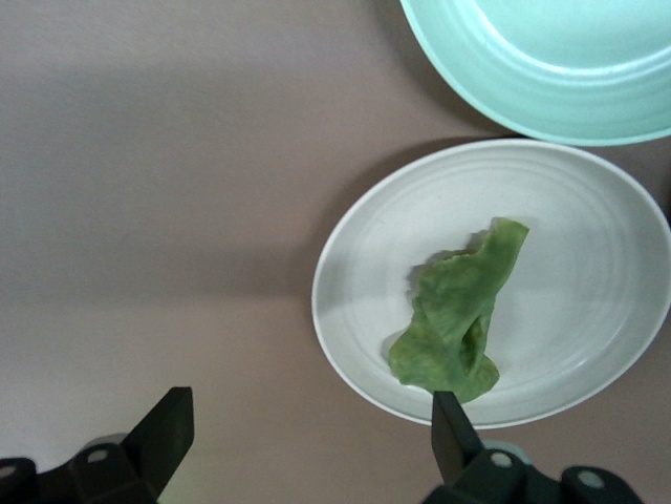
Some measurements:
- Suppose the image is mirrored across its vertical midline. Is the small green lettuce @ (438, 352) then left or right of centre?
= left
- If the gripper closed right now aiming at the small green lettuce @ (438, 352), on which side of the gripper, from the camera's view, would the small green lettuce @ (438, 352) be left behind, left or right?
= right
